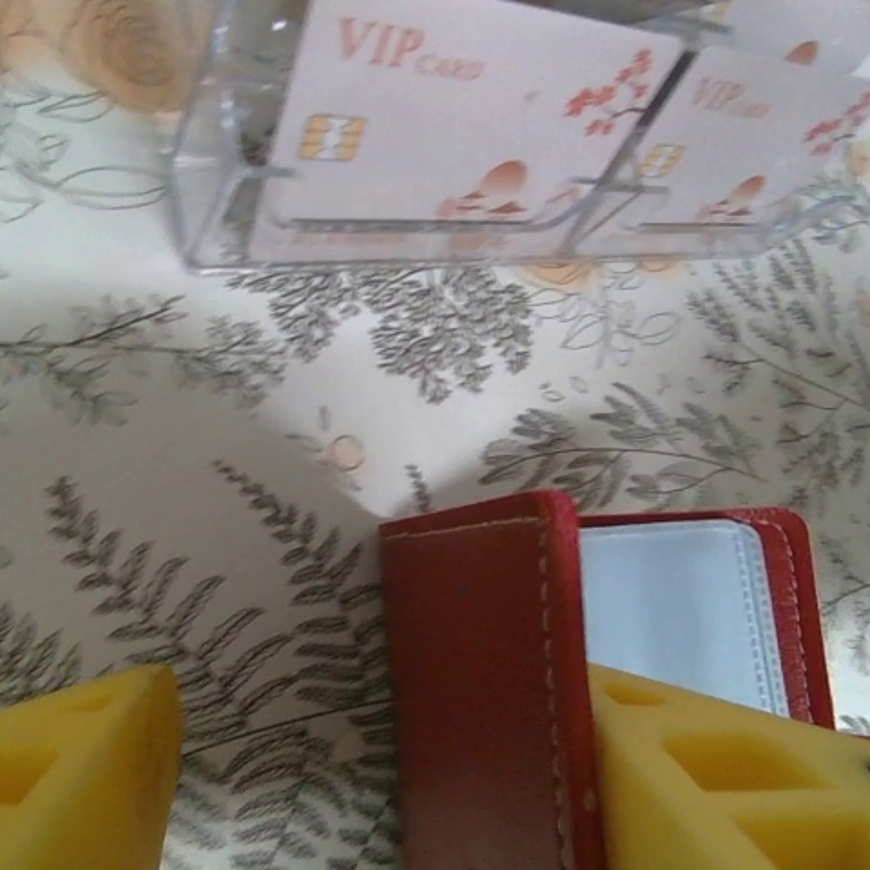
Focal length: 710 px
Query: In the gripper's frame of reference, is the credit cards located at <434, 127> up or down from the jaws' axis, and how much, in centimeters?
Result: Up 6.6 cm.
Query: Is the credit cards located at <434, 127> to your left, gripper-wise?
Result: No.
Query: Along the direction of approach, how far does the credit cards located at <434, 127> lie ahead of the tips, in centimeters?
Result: 7.6 cm.
